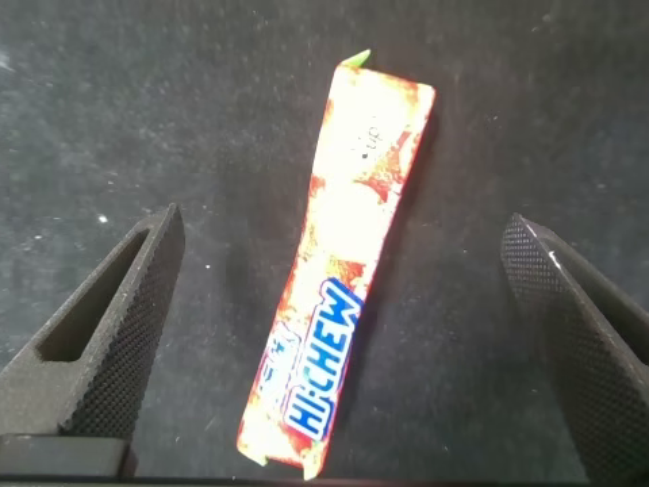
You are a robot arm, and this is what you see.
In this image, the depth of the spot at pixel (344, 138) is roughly 12.7 centimetres.
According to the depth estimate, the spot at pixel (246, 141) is 14.3 centimetres from the camera.
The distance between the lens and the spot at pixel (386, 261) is 14.9 centimetres.
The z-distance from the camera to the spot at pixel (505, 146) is 14.3 centimetres.
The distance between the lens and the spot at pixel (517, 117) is 14.1 centimetres.
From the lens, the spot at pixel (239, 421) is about 15.8 centimetres away.
